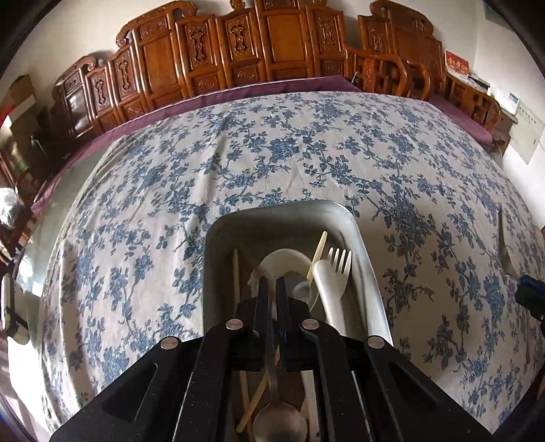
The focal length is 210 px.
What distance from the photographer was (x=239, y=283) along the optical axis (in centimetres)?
19.2

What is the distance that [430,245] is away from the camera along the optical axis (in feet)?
0.640

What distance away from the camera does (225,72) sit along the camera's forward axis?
0.862 metres

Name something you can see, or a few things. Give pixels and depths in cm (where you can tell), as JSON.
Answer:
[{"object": "white plastic fork", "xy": [339, 271], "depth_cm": 16.6}, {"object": "white spoon", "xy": [283, 260], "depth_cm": 17.3}, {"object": "slim metal utensil", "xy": [269, 360]}]

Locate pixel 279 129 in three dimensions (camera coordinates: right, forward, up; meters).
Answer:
(0.013, 0.354, 0.188)

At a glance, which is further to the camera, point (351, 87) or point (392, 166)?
point (351, 87)

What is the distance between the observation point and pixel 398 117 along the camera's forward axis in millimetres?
380

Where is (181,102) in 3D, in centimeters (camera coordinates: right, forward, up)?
(-48.0, 87.9, 68.3)

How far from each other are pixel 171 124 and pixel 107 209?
284 mm

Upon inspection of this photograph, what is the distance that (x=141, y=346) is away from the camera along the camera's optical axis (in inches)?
6.33

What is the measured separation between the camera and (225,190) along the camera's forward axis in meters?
0.271

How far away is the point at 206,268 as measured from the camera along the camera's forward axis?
15.1 centimetres

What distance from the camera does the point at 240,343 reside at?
0.240 feet

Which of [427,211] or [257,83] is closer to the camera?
[427,211]

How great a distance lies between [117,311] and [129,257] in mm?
73

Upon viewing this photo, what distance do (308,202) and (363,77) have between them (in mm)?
1001

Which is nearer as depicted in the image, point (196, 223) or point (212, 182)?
point (196, 223)

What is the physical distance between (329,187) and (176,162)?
0.262 meters
